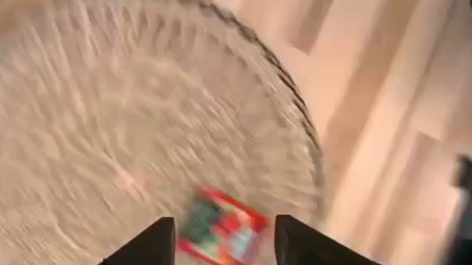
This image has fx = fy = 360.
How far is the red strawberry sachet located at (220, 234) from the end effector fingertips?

243mm

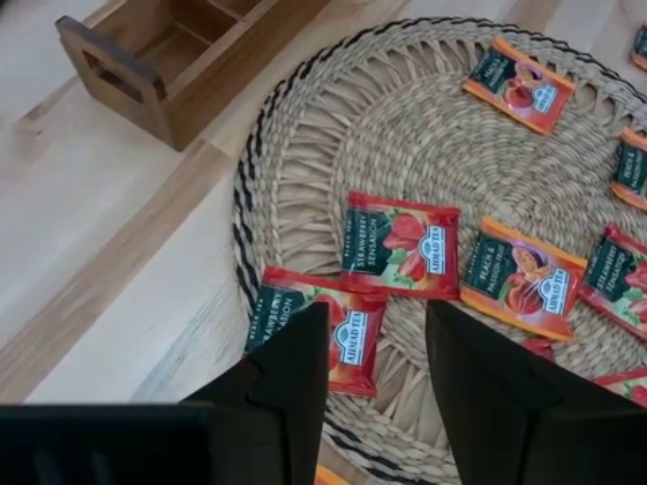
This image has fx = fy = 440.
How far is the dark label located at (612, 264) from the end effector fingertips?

256mm

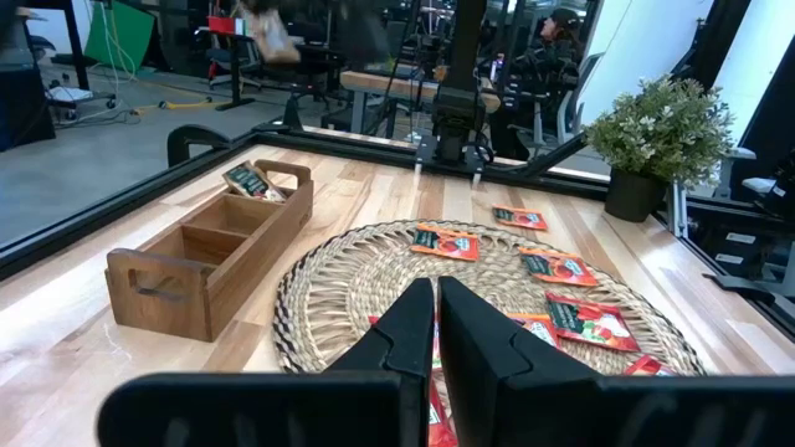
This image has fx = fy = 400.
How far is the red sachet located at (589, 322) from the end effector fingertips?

366mm

